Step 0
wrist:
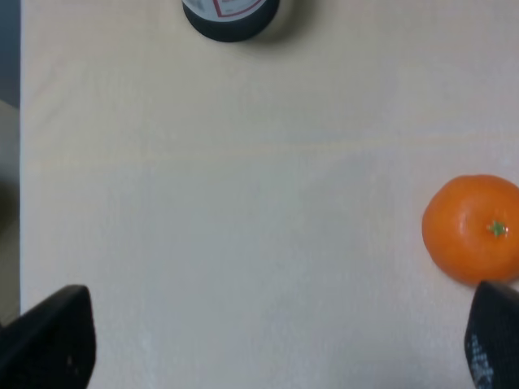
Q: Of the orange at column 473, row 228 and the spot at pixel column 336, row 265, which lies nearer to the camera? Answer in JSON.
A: {"answer": "orange at column 473, row 228"}
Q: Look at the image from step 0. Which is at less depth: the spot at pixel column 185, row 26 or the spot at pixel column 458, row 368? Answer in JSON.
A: {"answer": "spot at pixel column 458, row 368"}
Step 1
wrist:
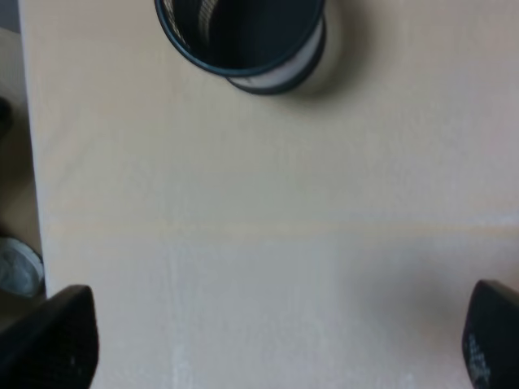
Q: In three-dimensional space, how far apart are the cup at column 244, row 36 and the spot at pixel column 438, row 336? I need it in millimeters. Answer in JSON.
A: {"answer_mm": 223}
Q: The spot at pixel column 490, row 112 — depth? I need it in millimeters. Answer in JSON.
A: {"answer_mm": 297}
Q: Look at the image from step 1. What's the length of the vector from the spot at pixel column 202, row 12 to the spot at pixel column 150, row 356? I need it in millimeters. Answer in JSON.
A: {"answer_mm": 223}
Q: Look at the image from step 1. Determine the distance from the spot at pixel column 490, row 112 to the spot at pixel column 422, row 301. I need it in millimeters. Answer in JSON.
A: {"answer_mm": 120}
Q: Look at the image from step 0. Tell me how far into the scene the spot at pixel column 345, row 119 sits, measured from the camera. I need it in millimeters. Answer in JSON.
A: {"answer_mm": 377}
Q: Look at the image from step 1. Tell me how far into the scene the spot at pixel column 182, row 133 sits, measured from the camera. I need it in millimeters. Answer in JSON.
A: {"answer_mm": 325}
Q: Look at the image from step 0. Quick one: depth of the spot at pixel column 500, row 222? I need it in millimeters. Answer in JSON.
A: {"answer_mm": 294}
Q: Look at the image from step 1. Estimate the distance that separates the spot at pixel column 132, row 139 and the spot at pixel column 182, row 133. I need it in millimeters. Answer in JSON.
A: {"answer_mm": 34}
